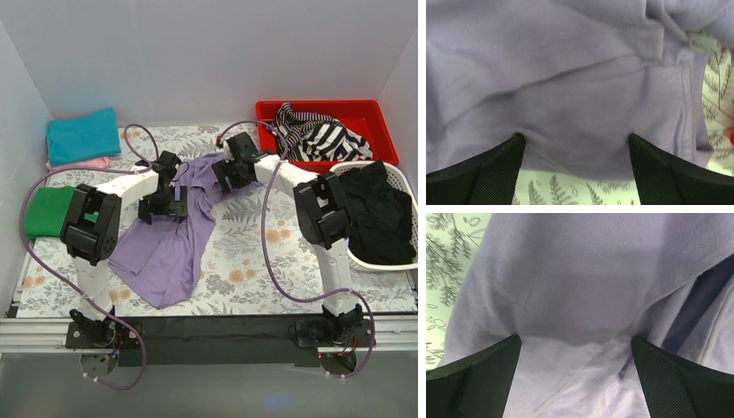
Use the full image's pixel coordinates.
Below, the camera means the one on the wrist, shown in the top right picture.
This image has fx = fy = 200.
- Would you say the hem at 685,110 is left or right of the gripper?
= right
